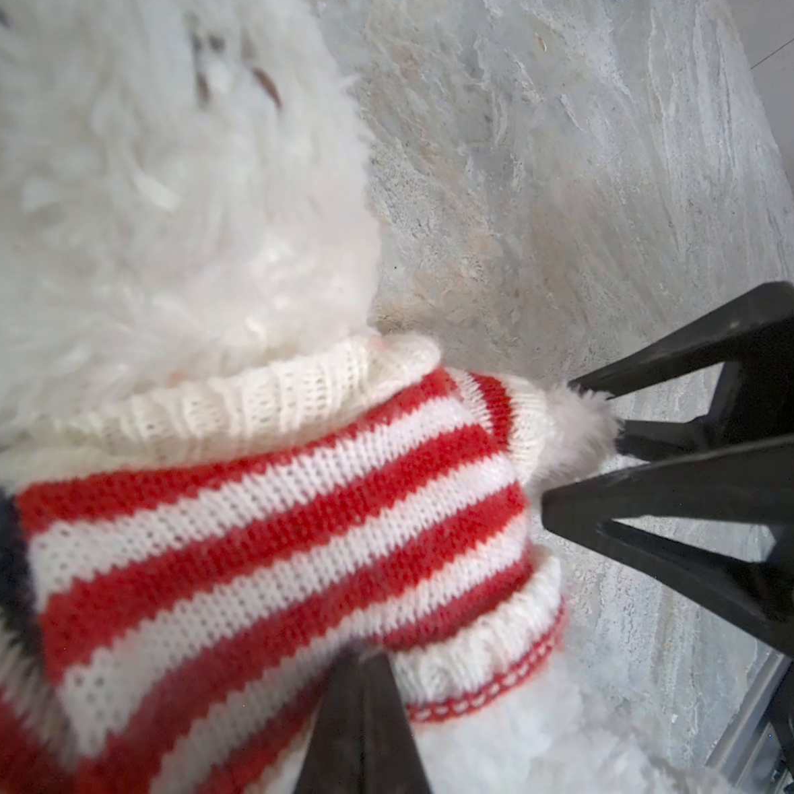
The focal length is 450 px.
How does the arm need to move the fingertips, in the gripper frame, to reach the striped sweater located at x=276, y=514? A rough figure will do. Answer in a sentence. The arm brings its fingertips to the striped sweater located at x=276, y=514 by translating the gripper 2 cm left, 3 cm up and 1 cm forward.
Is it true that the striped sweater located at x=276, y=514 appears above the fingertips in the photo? Yes.
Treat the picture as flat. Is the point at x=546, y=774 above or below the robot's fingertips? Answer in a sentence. In the picture, the point at x=546, y=774 is below the robot's fingertips.
